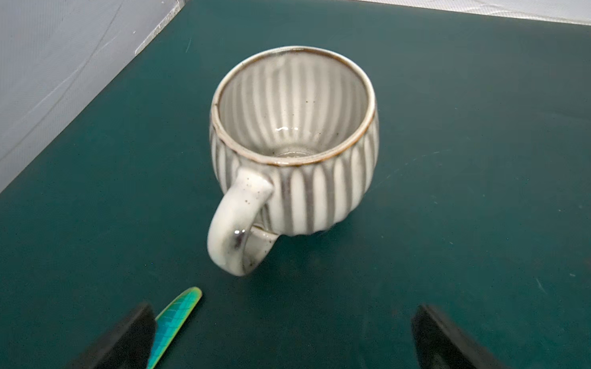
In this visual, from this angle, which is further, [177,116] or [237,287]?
[177,116]

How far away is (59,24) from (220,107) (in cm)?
26.7

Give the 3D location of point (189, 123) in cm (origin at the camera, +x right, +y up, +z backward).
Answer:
(-9.6, 5.2, -23.7)

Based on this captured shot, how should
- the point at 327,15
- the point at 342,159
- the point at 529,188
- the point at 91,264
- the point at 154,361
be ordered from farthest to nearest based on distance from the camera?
the point at 327,15
the point at 529,188
the point at 91,264
the point at 154,361
the point at 342,159

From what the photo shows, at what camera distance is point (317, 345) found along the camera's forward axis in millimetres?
142

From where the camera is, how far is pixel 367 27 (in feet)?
1.048

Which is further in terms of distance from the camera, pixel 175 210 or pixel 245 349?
pixel 175 210

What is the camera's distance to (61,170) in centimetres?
21.5

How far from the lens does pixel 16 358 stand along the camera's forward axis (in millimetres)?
142

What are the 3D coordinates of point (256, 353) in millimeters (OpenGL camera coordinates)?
(-21, -81, -141)

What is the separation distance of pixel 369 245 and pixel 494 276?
70 millimetres

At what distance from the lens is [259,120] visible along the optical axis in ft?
0.571

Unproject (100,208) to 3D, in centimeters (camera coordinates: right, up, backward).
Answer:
(-14.2, -1.6, -19.1)

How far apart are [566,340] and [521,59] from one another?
10.00 inches

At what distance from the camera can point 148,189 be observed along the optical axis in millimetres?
200

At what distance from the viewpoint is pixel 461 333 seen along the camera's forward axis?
81mm

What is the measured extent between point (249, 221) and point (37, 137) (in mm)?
294

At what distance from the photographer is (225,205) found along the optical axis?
109 millimetres

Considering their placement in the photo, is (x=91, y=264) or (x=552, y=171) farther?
(x=552, y=171)

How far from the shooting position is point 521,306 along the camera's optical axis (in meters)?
0.150

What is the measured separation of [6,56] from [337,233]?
0.319 meters

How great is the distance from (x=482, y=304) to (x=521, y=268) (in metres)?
0.035

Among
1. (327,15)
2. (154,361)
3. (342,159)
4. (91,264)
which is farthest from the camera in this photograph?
(327,15)
